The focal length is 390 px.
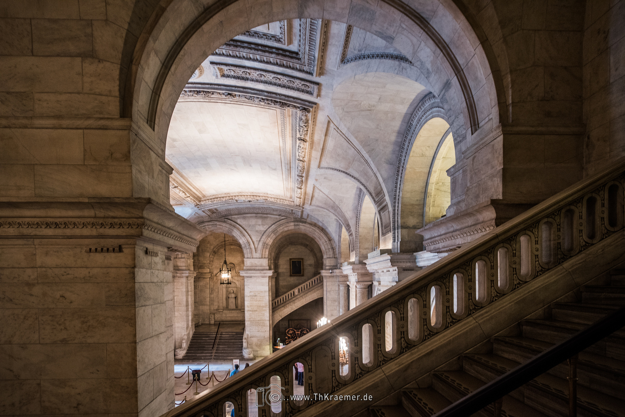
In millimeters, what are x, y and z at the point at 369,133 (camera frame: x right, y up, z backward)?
(1118, 1457, -7609)

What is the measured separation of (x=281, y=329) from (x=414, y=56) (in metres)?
19.4

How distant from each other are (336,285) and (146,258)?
15.3m

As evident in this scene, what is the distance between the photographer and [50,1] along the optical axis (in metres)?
3.12

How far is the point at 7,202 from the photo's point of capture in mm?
2982

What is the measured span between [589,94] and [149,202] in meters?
3.95

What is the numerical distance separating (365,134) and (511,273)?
16.7ft

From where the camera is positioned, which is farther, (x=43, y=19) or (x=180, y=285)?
(x=180, y=285)

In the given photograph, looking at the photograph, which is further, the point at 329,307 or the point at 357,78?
the point at 329,307

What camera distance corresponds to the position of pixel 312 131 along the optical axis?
28.0ft

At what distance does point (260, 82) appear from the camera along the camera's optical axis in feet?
22.3

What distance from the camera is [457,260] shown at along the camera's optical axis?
282cm

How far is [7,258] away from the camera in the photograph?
311 cm

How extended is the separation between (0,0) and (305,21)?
11.1 ft

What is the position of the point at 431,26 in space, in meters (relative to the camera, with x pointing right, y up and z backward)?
(1.21, 1.85, -3.97)

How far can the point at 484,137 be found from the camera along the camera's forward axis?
12.4ft

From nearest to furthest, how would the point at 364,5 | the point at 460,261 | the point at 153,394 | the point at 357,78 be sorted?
1. the point at 460,261
2. the point at 153,394
3. the point at 364,5
4. the point at 357,78

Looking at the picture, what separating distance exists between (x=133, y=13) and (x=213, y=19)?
809 millimetres

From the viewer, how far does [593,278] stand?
2.96 metres

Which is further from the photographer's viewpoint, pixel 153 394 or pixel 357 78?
pixel 357 78

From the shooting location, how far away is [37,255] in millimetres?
3111

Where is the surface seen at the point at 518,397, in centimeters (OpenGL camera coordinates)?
(124, -114, -236)

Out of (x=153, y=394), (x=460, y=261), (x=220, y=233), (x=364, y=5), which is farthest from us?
(x=220, y=233)
